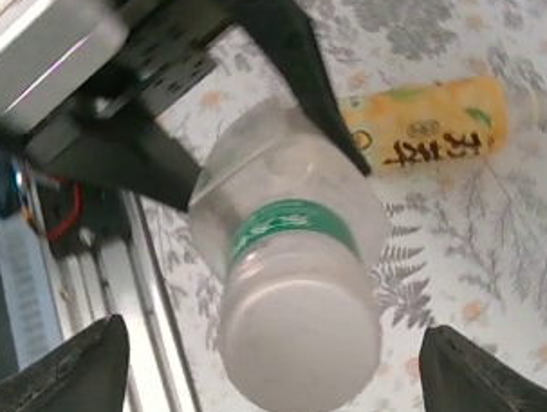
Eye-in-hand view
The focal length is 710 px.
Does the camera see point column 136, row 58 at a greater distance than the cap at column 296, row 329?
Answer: Yes.
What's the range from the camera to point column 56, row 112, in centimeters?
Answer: Approx. 25.6 cm.
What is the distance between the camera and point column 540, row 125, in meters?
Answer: Approx. 0.586 m.
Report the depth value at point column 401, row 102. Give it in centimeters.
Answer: Approx. 54.8 cm.
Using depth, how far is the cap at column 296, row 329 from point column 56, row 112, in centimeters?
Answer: Approx. 13.4 cm.
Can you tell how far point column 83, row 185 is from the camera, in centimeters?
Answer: Approx. 62.6 cm.
